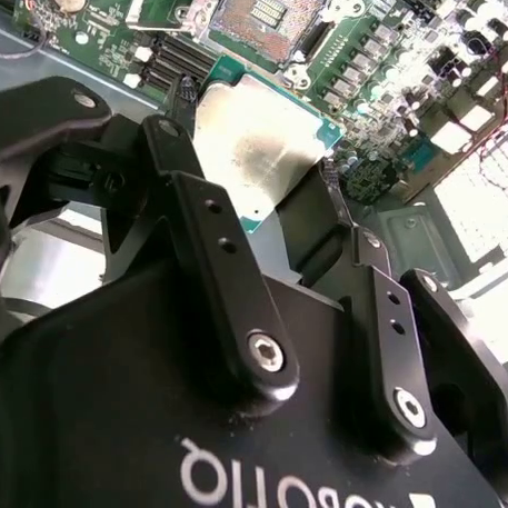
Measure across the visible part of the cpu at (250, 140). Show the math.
True size ≈ 4.4 cm
Endpoints: (203, 96), (295, 182)
Apparent size = √((295 − 203)² + (182 − 96)²) = 126 px
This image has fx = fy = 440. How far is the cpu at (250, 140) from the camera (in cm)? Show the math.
Distance = focal length × true size / apparent size = 440 × 4.4 / 126 = 15.4 cm
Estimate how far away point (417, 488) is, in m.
0.07
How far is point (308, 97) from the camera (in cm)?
31.4
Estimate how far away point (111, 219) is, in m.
0.12
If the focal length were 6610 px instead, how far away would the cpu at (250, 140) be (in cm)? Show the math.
Distance = focal length × true size / apparent size = 6610 × 4.4 / 126 = 230.8 cm
